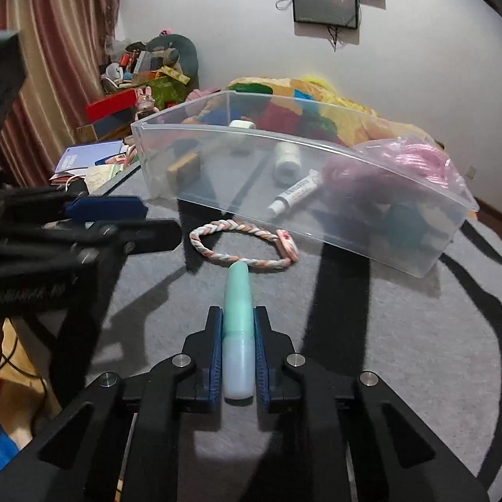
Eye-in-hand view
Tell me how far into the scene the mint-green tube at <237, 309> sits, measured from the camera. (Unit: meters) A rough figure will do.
about 0.11 meters
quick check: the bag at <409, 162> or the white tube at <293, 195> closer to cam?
the bag
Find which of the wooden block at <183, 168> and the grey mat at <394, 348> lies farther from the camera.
the wooden block
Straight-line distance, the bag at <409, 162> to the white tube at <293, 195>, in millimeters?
about 79 millimeters
